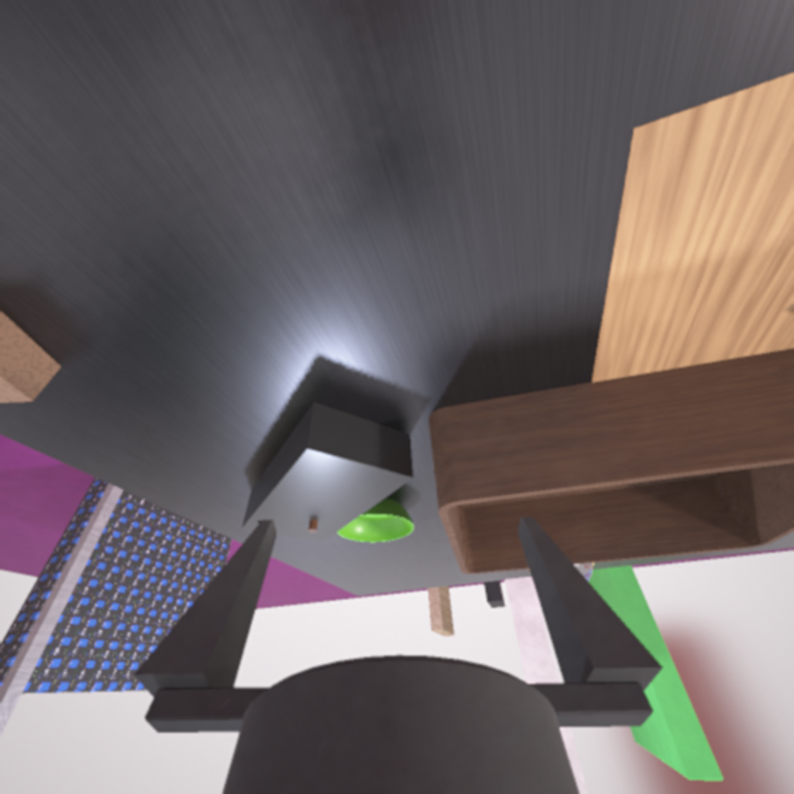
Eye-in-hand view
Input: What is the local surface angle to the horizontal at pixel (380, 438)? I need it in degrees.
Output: around 90 deg
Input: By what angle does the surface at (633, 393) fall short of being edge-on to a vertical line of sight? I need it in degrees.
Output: around 0 deg
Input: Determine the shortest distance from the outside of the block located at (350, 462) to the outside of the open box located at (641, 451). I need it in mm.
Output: around 18 mm
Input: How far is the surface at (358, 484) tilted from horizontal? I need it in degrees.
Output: around 0 deg
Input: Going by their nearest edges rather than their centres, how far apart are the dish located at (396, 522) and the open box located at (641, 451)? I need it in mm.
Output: around 45 mm
